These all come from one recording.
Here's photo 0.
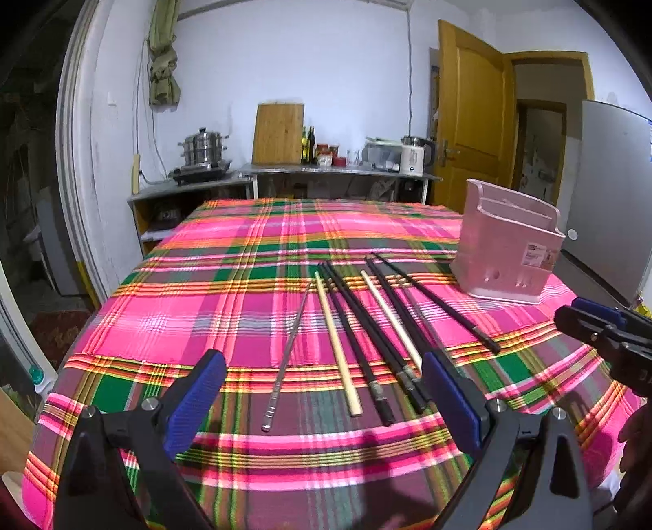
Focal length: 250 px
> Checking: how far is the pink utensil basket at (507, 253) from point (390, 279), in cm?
16.2 cm
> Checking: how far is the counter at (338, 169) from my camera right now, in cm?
127.9 cm
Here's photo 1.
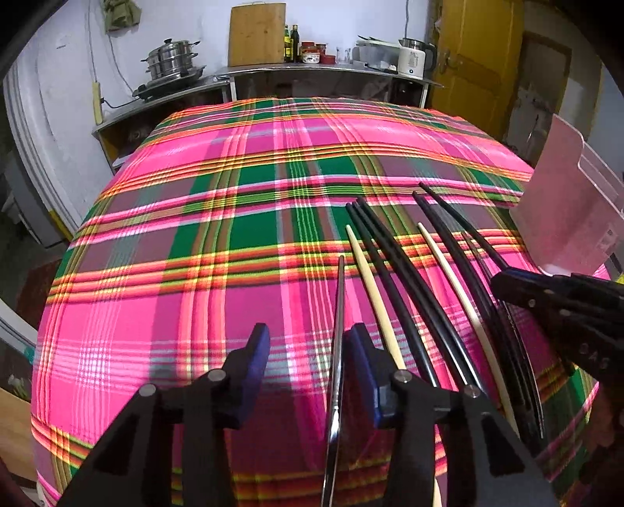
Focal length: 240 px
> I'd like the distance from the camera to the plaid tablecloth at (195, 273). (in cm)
14.6 cm
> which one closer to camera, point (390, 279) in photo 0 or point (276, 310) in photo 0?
point (276, 310) in photo 0
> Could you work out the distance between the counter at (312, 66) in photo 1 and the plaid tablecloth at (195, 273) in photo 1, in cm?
123.0 cm
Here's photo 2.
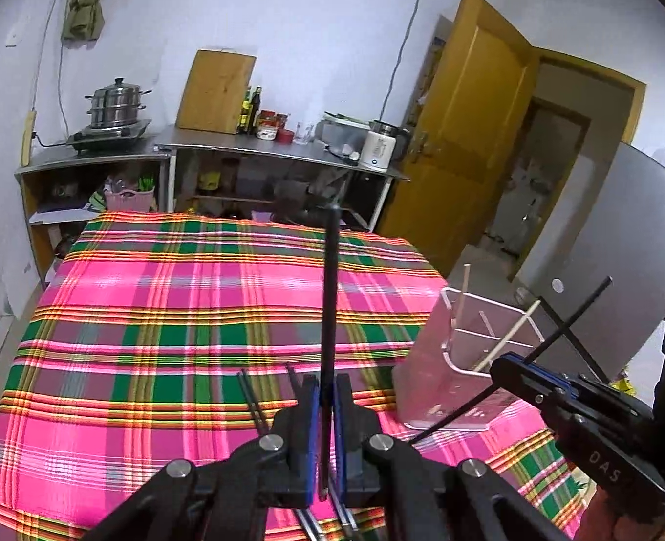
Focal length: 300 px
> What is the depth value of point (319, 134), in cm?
157.4 cm
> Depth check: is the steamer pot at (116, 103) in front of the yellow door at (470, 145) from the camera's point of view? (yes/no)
yes
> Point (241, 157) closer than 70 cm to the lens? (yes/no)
no
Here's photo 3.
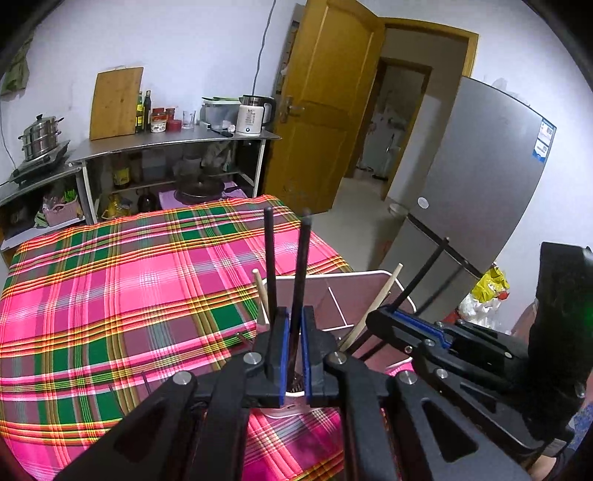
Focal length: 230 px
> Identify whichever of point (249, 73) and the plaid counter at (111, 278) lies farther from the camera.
point (249, 73)
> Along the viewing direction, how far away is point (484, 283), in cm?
88.5 cm
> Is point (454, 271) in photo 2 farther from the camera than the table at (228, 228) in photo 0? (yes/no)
yes
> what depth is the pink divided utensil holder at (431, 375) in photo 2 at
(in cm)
28.8 cm
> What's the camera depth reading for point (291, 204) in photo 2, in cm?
157.6 cm
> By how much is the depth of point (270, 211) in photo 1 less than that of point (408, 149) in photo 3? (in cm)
218.1 cm
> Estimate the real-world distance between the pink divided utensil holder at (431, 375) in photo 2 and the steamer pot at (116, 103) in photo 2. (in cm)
140.2 cm
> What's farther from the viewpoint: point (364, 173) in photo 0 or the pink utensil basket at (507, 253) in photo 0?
point (364, 173) in photo 0
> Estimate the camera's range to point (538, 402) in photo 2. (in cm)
12.6 cm
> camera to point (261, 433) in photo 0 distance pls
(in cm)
14.1 cm
